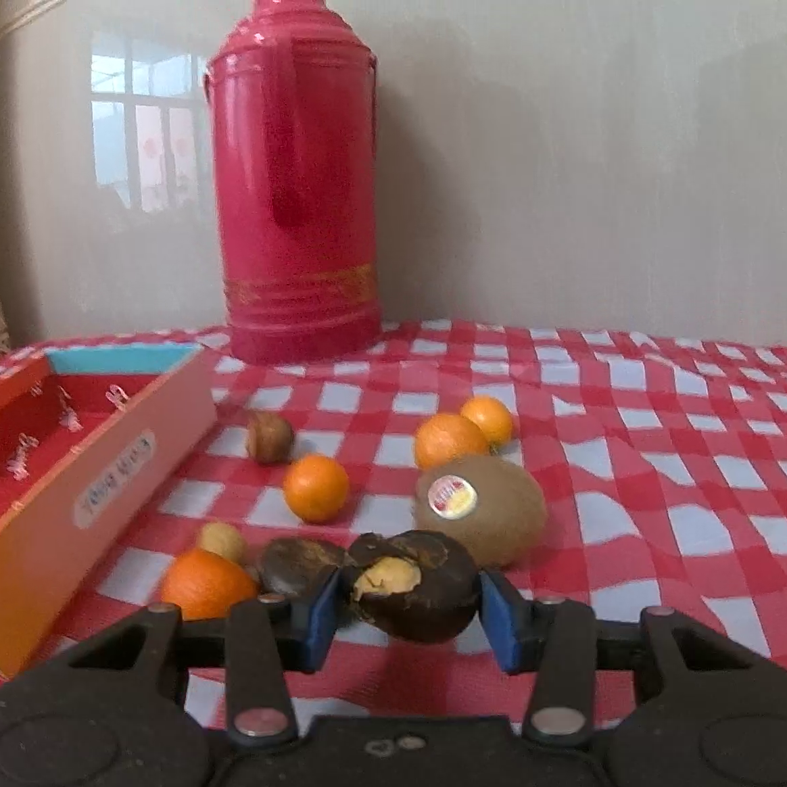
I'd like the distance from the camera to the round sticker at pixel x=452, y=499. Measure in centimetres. 20 centimetres
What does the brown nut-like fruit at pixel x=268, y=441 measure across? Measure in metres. 0.03 metres
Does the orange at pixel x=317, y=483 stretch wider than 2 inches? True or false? false
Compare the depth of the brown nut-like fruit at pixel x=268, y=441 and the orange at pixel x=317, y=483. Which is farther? the brown nut-like fruit
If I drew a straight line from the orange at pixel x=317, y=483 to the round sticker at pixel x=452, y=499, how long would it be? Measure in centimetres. 7 centimetres
